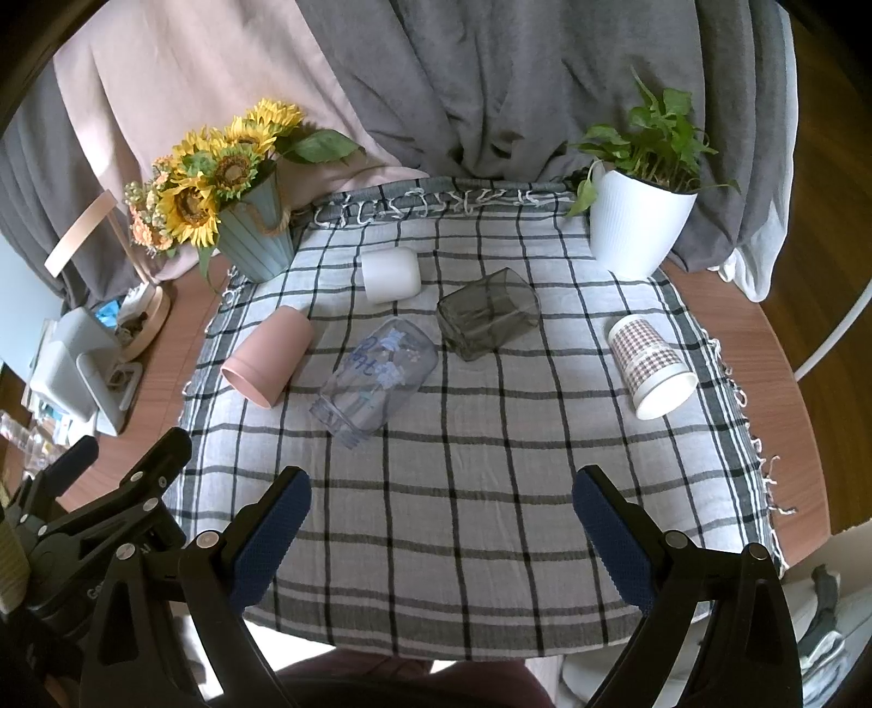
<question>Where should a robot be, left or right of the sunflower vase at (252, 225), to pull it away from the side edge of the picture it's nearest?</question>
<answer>Right.</answer>
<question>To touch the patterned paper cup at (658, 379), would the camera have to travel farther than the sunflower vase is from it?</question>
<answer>No.</answer>
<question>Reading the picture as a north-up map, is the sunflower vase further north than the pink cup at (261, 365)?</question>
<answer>Yes.</answer>
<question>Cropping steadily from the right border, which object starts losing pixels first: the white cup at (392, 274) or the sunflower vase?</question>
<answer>The white cup.</answer>
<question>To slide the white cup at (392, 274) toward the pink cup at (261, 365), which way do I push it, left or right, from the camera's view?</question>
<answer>Left.</answer>
